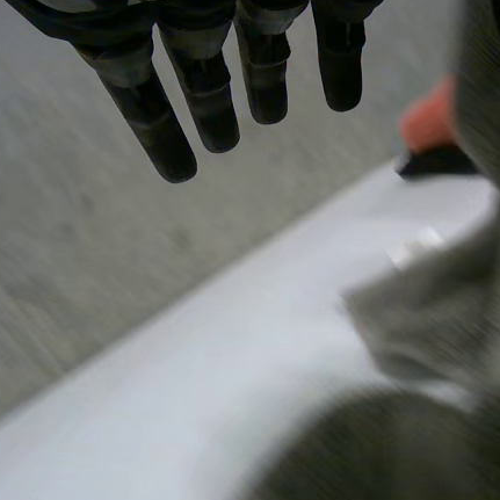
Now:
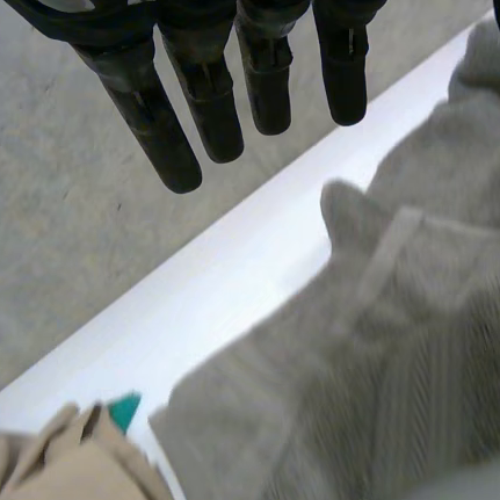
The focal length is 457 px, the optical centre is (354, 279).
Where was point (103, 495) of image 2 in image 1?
out of view
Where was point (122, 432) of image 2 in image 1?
out of view
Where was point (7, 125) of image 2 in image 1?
out of view
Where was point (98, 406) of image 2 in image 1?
out of view
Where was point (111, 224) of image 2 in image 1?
out of view
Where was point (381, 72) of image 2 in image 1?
[217, 253]
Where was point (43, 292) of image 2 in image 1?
out of view
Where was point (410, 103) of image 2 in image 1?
[241, 293]
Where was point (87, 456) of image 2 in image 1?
out of view
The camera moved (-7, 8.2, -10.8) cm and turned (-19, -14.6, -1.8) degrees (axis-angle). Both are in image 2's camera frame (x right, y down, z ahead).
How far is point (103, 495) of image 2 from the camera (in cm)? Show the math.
In image 1: out of view, so can't triangulate
Depth: about 26.6 cm
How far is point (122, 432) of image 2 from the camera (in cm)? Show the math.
In image 1: out of view, so can't triangulate
Depth: about 35.7 cm
